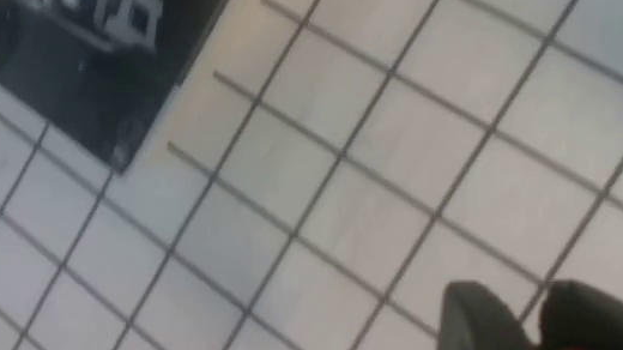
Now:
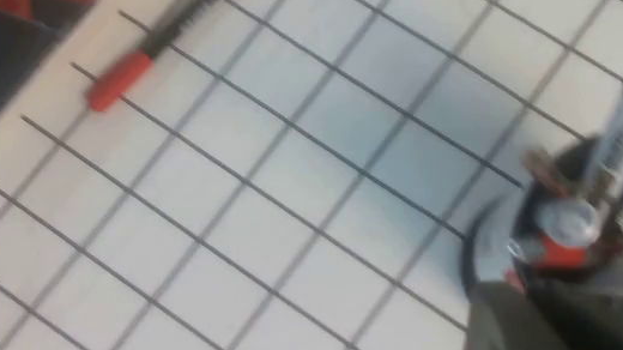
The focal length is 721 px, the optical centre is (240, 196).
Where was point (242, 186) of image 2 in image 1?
[486, 136]
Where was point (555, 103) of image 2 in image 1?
out of view
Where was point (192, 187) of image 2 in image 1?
[422, 147]
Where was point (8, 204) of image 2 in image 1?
[209, 181]
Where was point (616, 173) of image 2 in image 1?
out of view
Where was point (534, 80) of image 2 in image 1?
out of view
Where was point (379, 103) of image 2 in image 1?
out of view
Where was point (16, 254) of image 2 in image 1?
[224, 238]
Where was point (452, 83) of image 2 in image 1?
out of view
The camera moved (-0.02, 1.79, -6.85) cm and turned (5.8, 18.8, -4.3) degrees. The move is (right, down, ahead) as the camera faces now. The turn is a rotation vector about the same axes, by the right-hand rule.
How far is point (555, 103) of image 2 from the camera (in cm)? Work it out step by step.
In image 1: out of view, so can't triangulate
Estimated depth ≈ 38.4 cm
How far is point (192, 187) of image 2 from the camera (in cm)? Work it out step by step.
In image 1: (422, 147)
Lens distortion: small
With the camera's turn undone = (422, 147) rotated by (-5.8, -18.8, 4.3) degrees = (182, 226)
Parallax in y = 226 − 187 = 39 px
Pixels from centre = 226 − 196 = 30 px
Depth = (focal length × move down − pixels from centre × move ahead) ÷ parallax = (721 × 1.79 − 30 × (-6.85)) ÷ 39 = (1290.59 − (-205.5)) ÷ 39 = 1496.09 ÷ 39 = 38.4 cm
